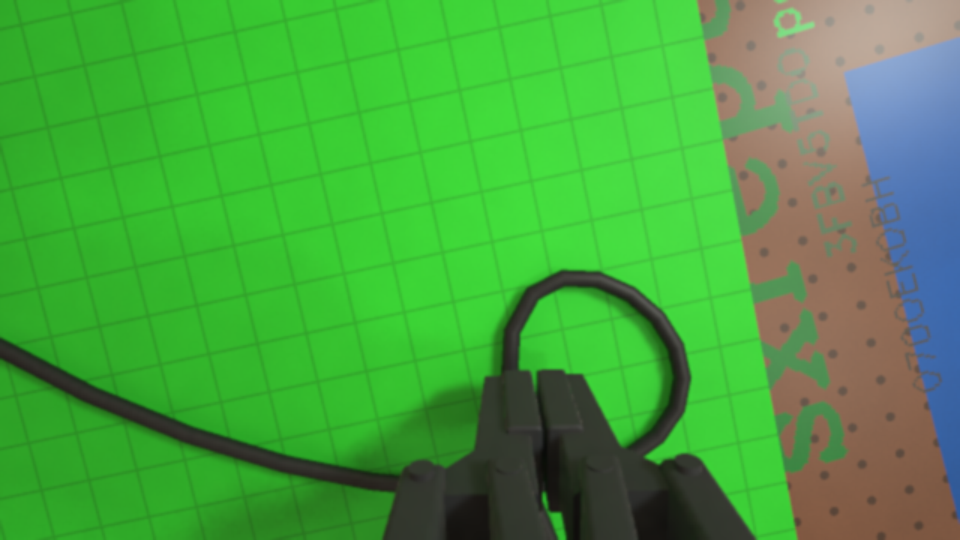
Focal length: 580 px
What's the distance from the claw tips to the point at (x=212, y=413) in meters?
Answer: 0.087
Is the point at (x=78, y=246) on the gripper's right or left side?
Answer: left
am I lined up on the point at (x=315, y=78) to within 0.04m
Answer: No
